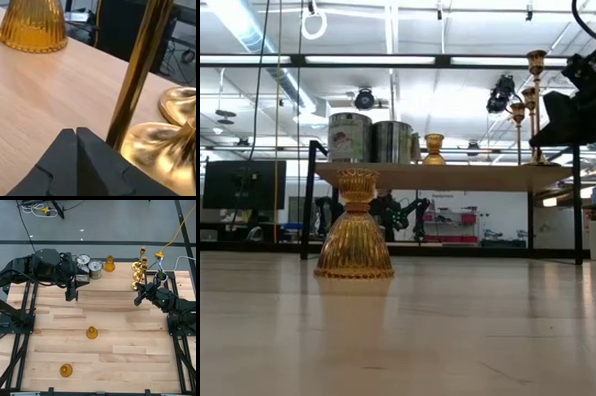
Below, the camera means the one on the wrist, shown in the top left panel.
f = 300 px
What is the depth value of the point at (136, 119)?
[A] 209 mm
[B] 108 mm
A
Between the point at (22, 132) and the amber bell-shaped holder seen at (34, 2), which is at greater depth?
[A] the point at (22, 132)
[B] the amber bell-shaped holder seen at (34, 2)
B
Tell me how far into the scene the point at (80, 14) sits, measured from the camera.
[A] 11785 mm
[B] 2973 mm
[C] 5919 mm
[D] 1493 mm
B
Is the point at (179, 170) nearer to the point the photo was taken from than the point at (188, 100)?
[A] Yes
[B] No
A
Can you tell how far the point at (125, 54) is from the camera?
[A] 20722 mm
[B] 2471 mm
[C] 10199 mm
[D] 5020 mm
B
From this vantage point, how far off is the point at (99, 3)?
[A] 8599 mm
[B] 1211 mm
[C] 2328 mm
[D] 4474 mm
C
Can you estimate how far the amber bell-shaped holder seen at (34, 2) is from the point at (125, 54)?
[A] 4743 mm
[B] 2245 mm
B
